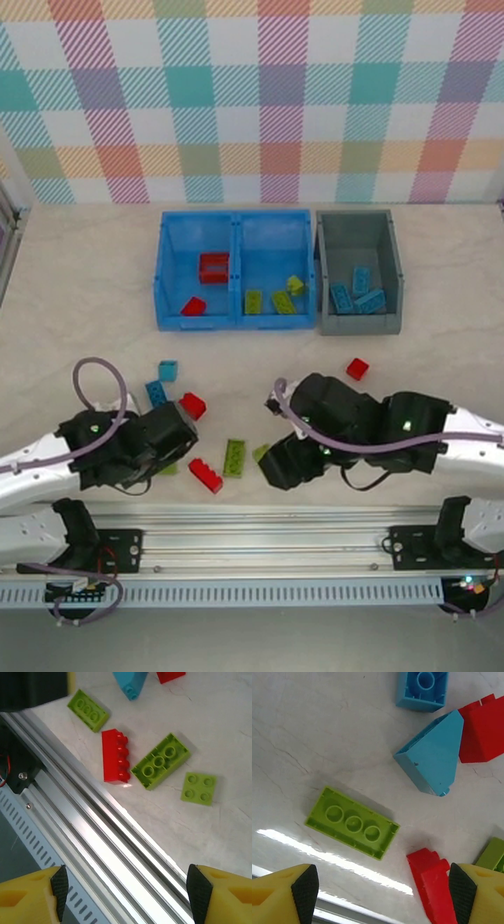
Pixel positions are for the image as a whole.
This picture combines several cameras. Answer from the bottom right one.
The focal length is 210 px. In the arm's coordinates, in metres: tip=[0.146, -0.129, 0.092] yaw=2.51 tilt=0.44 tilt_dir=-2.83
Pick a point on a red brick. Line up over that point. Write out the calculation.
Red brick: pixel (434, 881)
Spot straight below the gripper: (357, 832)
Gap right in the image ≈ 0.052 m
Gap up in the image ≈ -0.034 m
Image right, in the arm's axes = (cos(yaw), sin(yaw)) = (cos(2.51), sin(2.51)) = (-0.807, 0.590)
Image up, in the arm's axes = (-sin(yaw), cos(yaw)) = (-0.590, -0.807)
Move = gap right × image right + gap up × image up = 0.052 × (-0.807, 0.590) + (-0.034) × (-0.590, -0.807) = (-0.022, 0.058) m
Target = tip + move = (0.146, -0.129) + (-0.022, 0.058) = (0.124, -0.071) m
Length of the move = √((-0.022)² + 0.058²) = 0.062 m
Lined up already (within 0.02 m)? 0.062 ≥ 0.02, so no
